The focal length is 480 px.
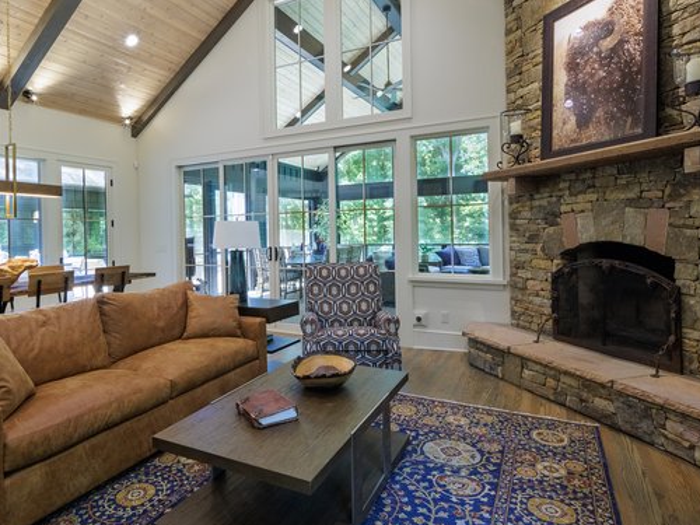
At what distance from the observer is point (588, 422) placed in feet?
10.4

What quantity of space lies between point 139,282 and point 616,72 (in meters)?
6.18

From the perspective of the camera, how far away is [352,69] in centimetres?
553

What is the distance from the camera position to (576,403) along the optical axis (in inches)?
132

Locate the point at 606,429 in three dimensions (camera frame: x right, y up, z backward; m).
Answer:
(1.57, -1.04, -3.06)

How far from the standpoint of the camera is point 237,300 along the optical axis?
3.66 meters

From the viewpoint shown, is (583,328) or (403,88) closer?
(583,328)

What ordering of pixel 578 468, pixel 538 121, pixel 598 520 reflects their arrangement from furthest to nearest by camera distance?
1. pixel 538 121
2. pixel 578 468
3. pixel 598 520

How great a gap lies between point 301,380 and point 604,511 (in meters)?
1.43

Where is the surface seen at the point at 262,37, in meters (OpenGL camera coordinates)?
(-1.11, 2.79, -5.98)

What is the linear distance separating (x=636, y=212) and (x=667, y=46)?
1.03 m

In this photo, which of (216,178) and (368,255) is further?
(216,178)

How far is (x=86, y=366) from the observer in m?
2.61

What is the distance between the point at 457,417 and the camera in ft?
10.3

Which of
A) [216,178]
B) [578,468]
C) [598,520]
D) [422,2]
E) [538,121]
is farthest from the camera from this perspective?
[216,178]

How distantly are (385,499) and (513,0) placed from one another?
168 inches

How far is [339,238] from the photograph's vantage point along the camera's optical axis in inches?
220

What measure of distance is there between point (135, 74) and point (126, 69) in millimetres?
168

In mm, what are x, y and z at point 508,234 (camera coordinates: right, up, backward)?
(1492, 255, -4745)

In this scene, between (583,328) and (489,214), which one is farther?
(489,214)

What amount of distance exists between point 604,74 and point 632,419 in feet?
7.65

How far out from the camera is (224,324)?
11.4 ft

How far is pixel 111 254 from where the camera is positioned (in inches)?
256
